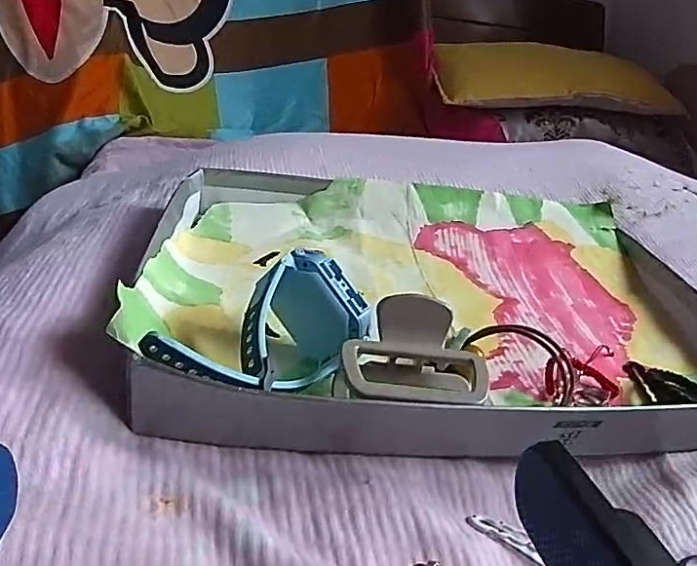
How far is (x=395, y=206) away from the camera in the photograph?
1.438ft

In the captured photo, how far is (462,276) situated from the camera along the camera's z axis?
1.315 feet

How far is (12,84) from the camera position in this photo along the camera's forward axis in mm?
1138

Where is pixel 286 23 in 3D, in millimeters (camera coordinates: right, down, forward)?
(-149, -675, 1457)

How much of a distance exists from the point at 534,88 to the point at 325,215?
1.048 metres

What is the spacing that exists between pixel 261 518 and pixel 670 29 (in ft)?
5.984

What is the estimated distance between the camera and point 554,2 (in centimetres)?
169.7

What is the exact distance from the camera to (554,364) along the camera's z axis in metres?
0.307

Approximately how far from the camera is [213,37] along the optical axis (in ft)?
4.676

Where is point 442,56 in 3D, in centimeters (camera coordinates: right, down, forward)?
(24.6, -56.3, 141.9)

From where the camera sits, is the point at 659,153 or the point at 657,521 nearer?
the point at 657,521

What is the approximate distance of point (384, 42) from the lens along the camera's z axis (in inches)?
57.31

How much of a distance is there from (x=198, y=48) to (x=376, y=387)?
4.572ft

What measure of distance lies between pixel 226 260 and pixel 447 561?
0.228 metres

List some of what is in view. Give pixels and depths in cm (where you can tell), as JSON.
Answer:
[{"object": "shallow grey tray", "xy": [373, 428], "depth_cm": 22.3}, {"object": "dark hair tie", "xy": [666, 382]}, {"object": "cloth", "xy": [521, 259], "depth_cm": 42.7}, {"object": "blue watch", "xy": [295, 316], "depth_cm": 27.6}]

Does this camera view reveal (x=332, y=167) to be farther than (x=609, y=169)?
No

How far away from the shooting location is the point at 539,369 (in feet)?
1.011

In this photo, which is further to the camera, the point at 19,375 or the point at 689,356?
the point at 689,356
